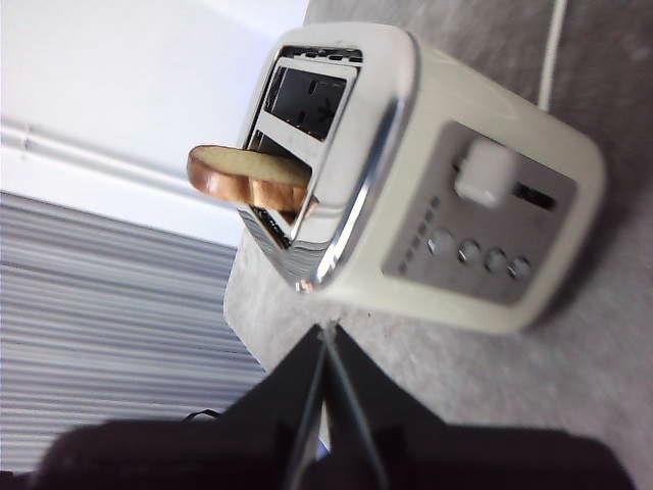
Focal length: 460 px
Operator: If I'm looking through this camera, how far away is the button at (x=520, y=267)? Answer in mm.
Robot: 276 millimeters
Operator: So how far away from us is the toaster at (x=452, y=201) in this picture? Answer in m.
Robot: 0.240 meters
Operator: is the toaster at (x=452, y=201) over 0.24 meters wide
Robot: no
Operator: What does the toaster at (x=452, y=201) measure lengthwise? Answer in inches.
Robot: 11.2 inches
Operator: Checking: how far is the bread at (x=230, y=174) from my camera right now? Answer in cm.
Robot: 28.7 centimeters
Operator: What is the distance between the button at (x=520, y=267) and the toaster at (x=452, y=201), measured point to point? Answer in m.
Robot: 0.071 meters
